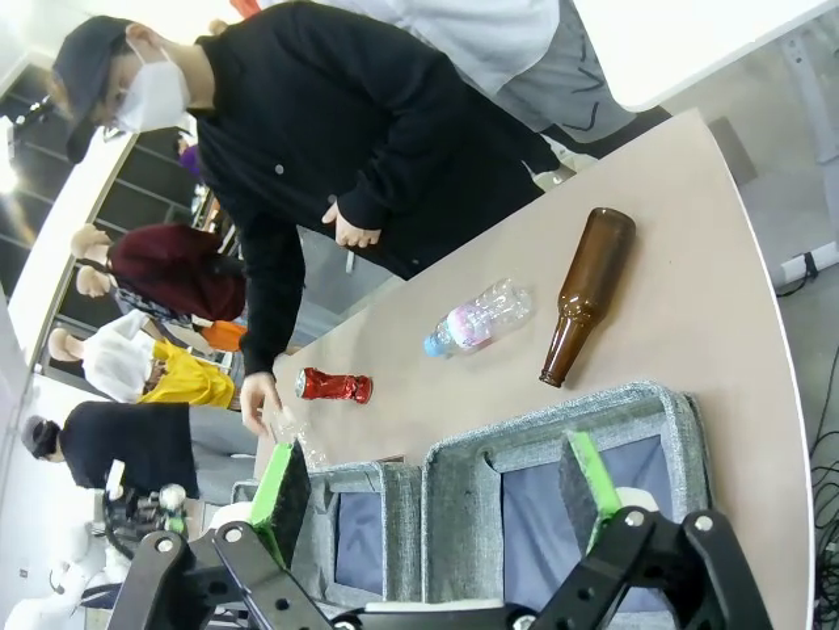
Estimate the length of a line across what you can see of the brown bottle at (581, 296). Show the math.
Actual size ≈ 5.4 cm
Edge pixels: (561, 289), (608, 307)
Size in pixels = sqrt((608 - 561)^2 + (307 - 289)^2) = 50 px
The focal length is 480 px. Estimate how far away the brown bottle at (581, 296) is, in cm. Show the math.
Depth = focal length * actual size / size in pixels = 480 * 5.4 / 50 = 51.8 cm
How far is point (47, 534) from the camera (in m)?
3.697
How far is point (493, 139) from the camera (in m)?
0.823
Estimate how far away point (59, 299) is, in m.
4.824
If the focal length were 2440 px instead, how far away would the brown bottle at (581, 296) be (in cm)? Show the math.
Depth = focal length * actual size / size in pixels = 2440 * 5.4 / 50 = 263.5 cm
